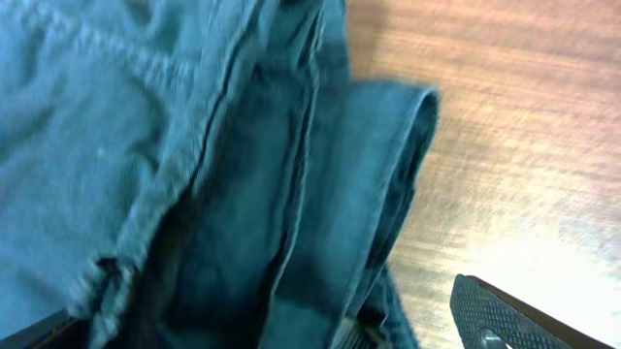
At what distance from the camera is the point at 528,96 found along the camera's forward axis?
0.495ft

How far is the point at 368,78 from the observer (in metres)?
0.17

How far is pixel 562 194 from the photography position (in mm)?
144

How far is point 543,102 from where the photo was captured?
149 mm

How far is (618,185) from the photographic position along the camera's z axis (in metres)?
0.14

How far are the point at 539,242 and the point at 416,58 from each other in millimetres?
106

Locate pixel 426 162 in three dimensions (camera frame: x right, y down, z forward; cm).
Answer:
(5.9, -0.5, 15.5)

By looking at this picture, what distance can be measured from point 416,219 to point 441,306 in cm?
4.2

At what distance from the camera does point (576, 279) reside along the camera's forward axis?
13.9 centimetres

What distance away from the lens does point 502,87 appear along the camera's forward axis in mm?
153

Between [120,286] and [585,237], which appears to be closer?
[120,286]

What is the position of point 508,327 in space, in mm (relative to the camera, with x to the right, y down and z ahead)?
(46, 35, 71)

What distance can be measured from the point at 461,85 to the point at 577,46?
0.185 ft

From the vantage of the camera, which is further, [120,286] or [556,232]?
[556,232]

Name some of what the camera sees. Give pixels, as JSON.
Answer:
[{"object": "shorts", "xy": [195, 174]}]

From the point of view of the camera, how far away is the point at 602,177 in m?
0.14

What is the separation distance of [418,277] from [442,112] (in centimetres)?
8.2
